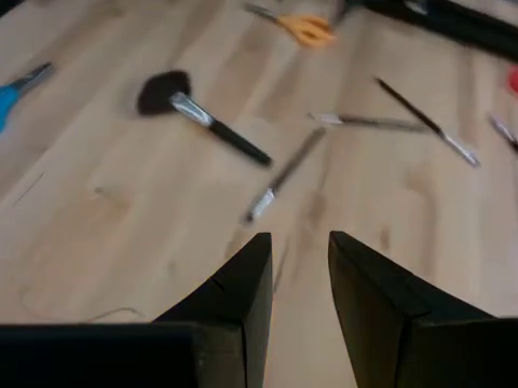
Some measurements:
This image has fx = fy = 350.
The fingertips would come level with the handle at (219, 128) after a forward move of 9.6 inches.
The left/right gap between the gripper fingers and the handle at (219, 128) measures 2.5 inches to the left.
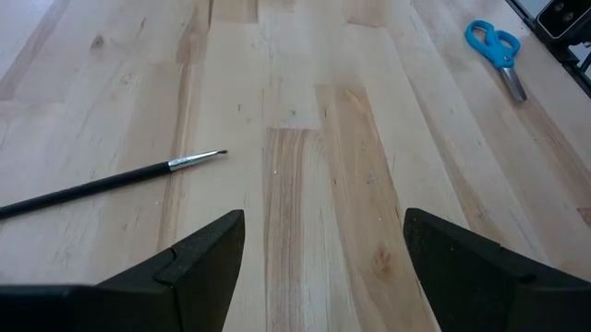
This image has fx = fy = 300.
The fingertips would come level with the blue scissors at (500, 53) after a forward move of 8.5 inches.
The left/right gap between the gripper fingers and the blue scissors at (500, 53) measures 7.4 inches to the right.
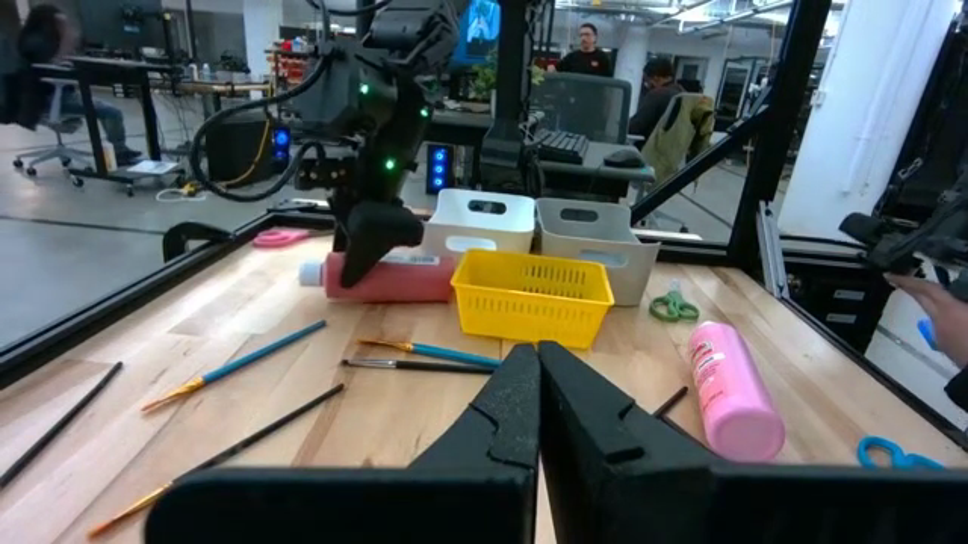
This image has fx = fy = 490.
The fingertips would come level with the pink paint bottle at (741, 417) after a forward move of 6.9 inches.
The left/right gap between the gripper fingers and the pink paint bottle at (741, 417) measures 6.2 inches to the right.
